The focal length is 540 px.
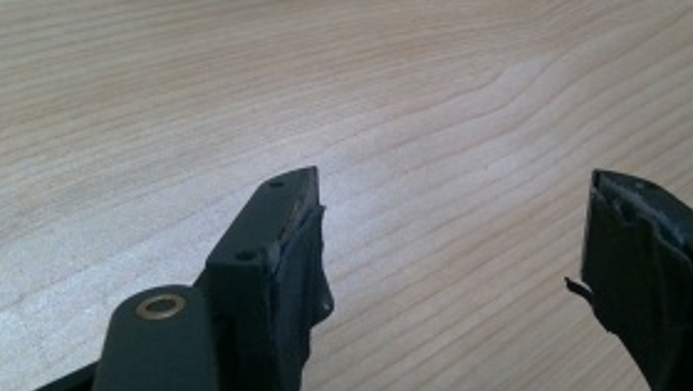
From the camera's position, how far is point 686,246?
70mm

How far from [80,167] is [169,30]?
0.05 m

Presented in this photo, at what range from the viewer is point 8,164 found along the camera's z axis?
139 millimetres

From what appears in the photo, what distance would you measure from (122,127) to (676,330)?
138 millimetres

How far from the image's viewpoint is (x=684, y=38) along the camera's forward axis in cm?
22.9

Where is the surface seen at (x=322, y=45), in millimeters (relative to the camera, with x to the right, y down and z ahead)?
(-7, -49, 177)

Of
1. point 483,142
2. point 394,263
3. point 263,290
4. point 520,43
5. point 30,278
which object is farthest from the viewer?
point 520,43

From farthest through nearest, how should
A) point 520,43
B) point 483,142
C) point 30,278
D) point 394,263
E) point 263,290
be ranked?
point 520,43, point 483,142, point 394,263, point 30,278, point 263,290

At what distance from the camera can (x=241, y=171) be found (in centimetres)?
15.3

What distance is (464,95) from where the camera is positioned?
0.18 metres

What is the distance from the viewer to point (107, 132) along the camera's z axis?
14.9 centimetres

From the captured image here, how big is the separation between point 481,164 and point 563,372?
0.07 meters

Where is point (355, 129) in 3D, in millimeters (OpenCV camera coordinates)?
(3, -20, 168)

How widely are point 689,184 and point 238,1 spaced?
0.586ft

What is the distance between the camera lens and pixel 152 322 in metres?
0.07

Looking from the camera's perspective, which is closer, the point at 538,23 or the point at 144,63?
the point at 144,63

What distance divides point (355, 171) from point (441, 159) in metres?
0.03

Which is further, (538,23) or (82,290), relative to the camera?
(538,23)

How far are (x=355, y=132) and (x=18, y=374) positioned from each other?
10.5 cm

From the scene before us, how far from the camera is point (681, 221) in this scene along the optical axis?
7.6 cm

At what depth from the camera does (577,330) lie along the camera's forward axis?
16.1cm

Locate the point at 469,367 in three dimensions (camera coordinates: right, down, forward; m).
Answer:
(0.035, 0.049, 0.148)

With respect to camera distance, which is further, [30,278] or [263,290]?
[30,278]
